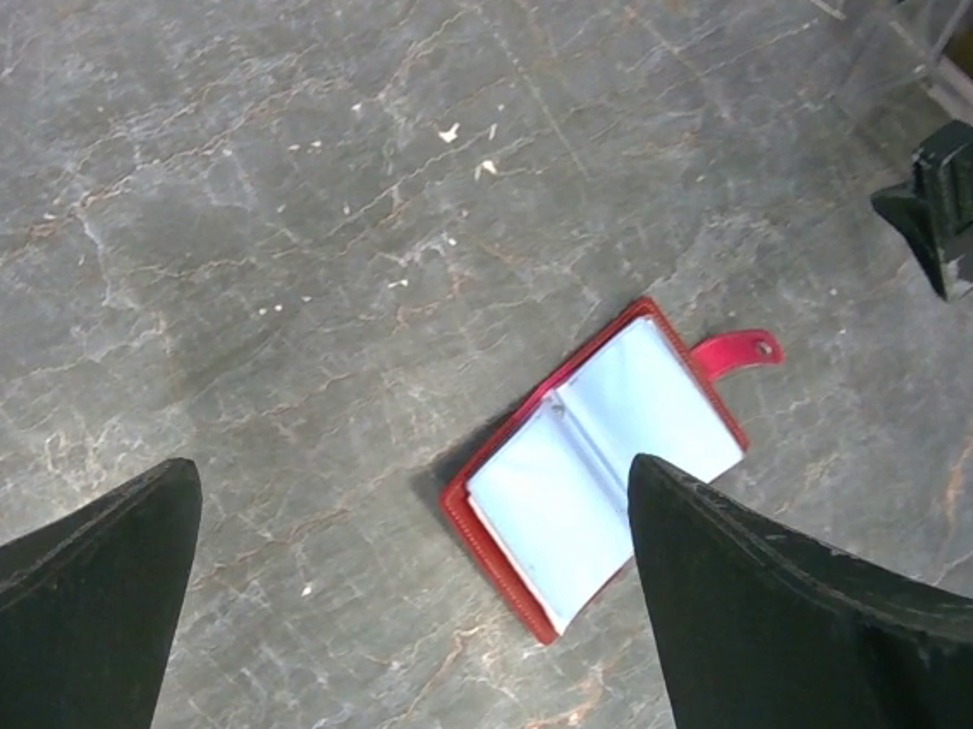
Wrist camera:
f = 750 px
With the gripper as reference, the red cover at (734, 349) sits to the right.
